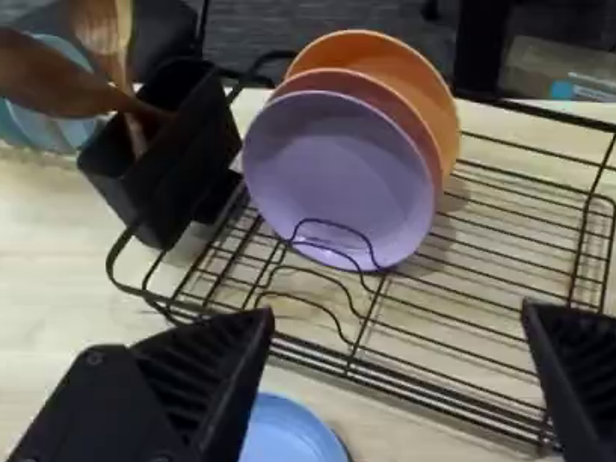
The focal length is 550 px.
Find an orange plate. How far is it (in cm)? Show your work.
Position in the image: (364, 52)
Edge pixels: (315, 40), (460, 134)
Size in pixels = sqrt((460 - 315)^2 + (134 - 40)^2) = 173 px
Physical size ≈ 15.1 cm
Distance from the camera = focal length * physical size / size in pixels = 550 * 15.1 / 173 = 48.0 cm
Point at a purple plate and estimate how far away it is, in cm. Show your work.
Position in the image: (334, 166)
Edge pixels: (257, 116), (418, 243)
Size in pixels = sqrt((418 - 257)^2 + (243 - 116)^2) = 205 px
Physical size ≈ 17.4 cm
Distance from the camera = focal length * physical size / size in pixels = 550 * 17.4 / 205 = 46.7 cm
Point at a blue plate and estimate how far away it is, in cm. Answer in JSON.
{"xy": [290, 444], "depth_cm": 43.8}
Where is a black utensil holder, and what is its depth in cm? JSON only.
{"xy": [166, 187], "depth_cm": 47.6}
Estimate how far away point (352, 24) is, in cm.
233.5
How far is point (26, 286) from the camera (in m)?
0.525
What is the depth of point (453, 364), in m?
0.483
